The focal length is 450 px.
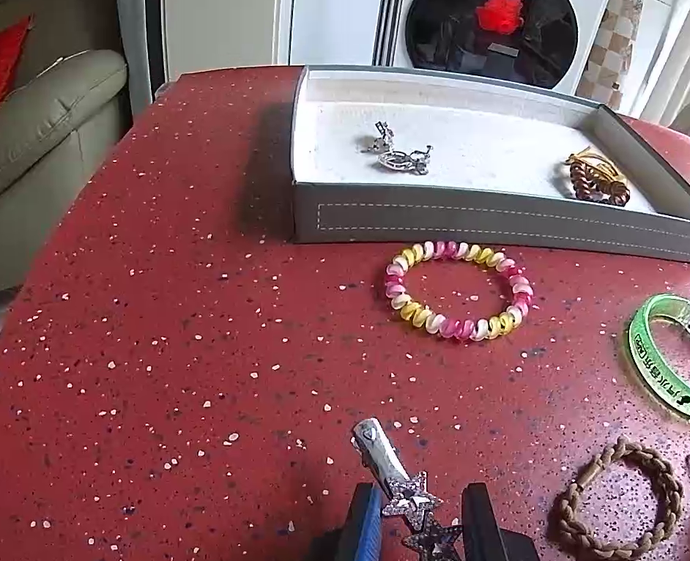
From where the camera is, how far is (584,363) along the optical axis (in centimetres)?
18.7

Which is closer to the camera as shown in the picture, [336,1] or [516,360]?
[516,360]

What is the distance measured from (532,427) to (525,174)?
0.679 ft

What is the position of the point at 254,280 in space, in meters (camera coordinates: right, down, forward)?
(-0.044, -0.001, 0.220)

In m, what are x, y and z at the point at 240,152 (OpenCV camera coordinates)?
(-0.078, -0.096, 0.319)

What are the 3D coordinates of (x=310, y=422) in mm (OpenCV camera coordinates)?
(-14, 53, 163)

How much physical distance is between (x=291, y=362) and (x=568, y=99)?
38.2cm

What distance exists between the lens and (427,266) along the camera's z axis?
228 millimetres

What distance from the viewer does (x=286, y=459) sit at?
15.2 centimetres

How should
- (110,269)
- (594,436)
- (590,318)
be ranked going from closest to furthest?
(594,436), (590,318), (110,269)

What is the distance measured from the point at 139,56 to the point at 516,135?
94.7 cm

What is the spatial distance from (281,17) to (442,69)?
51.7cm

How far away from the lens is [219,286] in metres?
0.216

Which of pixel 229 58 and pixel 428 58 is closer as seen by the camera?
pixel 229 58

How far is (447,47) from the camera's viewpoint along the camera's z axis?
116.2cm

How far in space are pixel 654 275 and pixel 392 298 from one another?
180mm

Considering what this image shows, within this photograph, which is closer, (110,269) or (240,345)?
(240,345)

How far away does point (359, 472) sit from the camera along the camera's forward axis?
0.149 metres

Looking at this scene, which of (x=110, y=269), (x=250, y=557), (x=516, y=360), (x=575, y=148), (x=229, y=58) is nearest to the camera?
(x=250, y=557)

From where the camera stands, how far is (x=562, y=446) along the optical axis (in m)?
0.155

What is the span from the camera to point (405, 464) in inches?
5.93

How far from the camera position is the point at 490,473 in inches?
5.81

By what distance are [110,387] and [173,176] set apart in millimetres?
170
